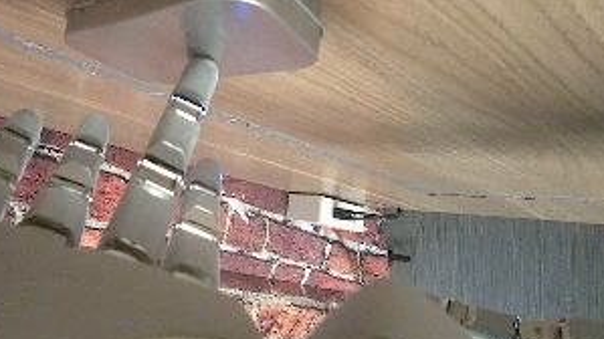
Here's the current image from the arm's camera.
Are the camera and the small silver tin located at (196, 3) less than 10cm apart?
nope
Q: distance between the small silver tin located at (196, 3) and the surface at (598, 182)? Round it.
roughly 44cm
Estimate the distance between the camera and the surface at (463, 154). Round it.
roughly 41cm
Depth reading at the surface at (584, 194)? Round it.
roughly 55cm
